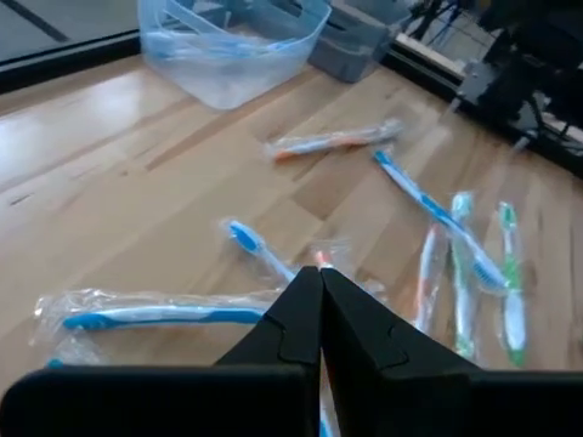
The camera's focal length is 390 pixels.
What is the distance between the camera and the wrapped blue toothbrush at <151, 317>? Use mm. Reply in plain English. The wrapped blue toothbrush at <151, 317> has a depth from the camera of 228 millimetres.
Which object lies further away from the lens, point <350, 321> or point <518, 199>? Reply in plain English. Of point <350, 321> and point <518, 199>, the camera is farther from point <518, 199>.
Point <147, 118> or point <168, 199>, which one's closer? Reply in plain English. Between point <168, 199> and point <147, 118>, the lens is nearest to point <168, 199>.
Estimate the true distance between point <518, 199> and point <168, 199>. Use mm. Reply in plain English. Between point <518, 199> and point <168, 199>, the distance is 404 millimetres.
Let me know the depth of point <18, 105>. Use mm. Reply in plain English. From the viewpoint of this photo, point <18, 105> is 314 millimetres away.
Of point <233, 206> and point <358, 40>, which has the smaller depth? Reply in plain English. In the comparison between point <233, 206> and point <358, 40>, the closer to the camera is point <233, 206>.
